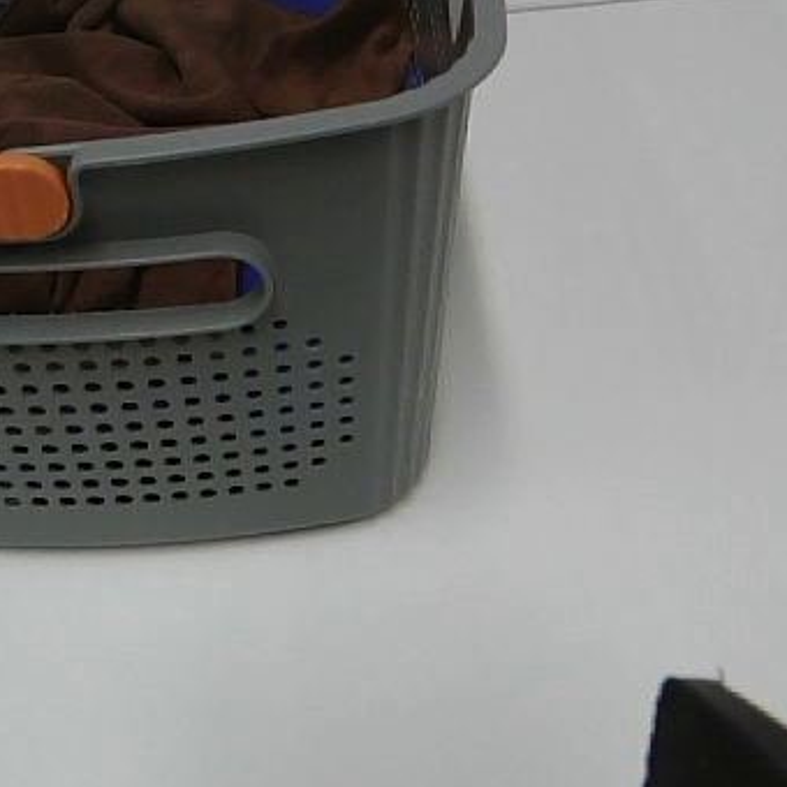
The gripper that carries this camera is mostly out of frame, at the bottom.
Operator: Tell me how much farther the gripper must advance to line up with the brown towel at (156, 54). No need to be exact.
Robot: 418 millimeters forward.
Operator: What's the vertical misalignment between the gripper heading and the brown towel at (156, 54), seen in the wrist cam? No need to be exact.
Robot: Nudge it 62 millimeters up.
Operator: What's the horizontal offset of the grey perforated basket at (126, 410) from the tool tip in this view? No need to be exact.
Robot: About 48 millimeters left.
